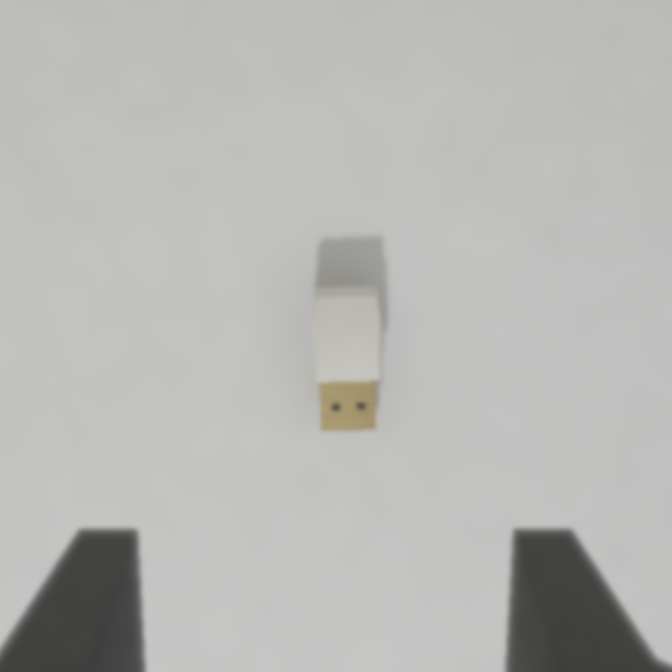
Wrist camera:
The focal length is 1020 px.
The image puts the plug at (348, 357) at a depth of 8.3 inches.
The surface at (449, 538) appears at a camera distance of 9.3 inches.
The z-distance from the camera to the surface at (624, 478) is 9.1 inches.
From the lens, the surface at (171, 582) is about 9.4 inches away.
